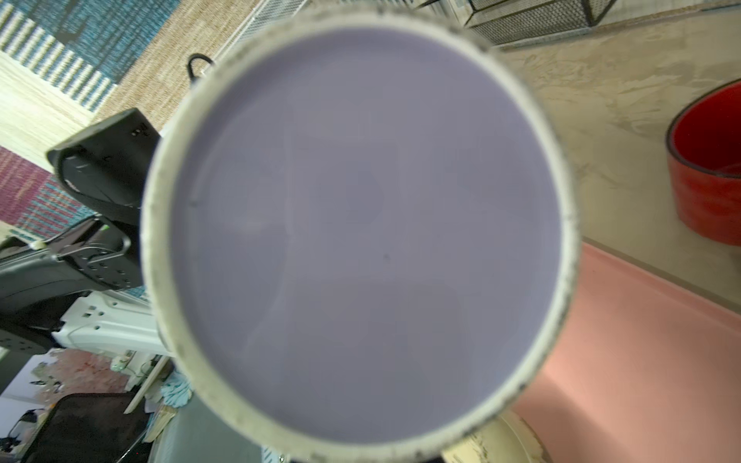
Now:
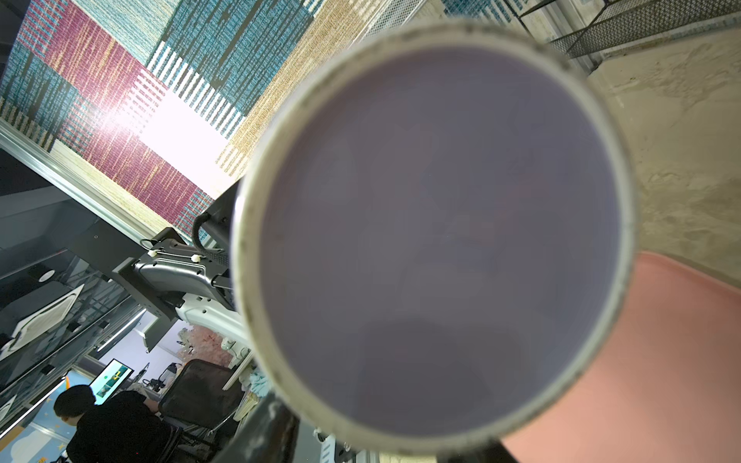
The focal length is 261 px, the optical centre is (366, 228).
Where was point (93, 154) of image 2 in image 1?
out of view
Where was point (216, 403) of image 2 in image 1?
[108, 439]
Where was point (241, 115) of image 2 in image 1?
[110, 82]
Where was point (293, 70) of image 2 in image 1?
[179, 32]
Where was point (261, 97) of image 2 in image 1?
[138, 62]
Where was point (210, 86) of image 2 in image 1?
[54, 39]
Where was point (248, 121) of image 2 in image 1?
[122, 90]
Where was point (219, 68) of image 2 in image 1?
[67, 17]
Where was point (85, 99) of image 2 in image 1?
out of view
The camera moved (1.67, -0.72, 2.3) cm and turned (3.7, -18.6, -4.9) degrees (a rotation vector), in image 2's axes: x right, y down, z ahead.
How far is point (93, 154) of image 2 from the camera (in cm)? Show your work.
In image 1: out of view, so can't triangulate
Depth by eye ≈ 63.1 cm
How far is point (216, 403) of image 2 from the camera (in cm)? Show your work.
In image 1: (108, 439)
Lens distortion: small, but non-square pixels can throw off triangulation
Depth by eye ≈ 188.9 cm
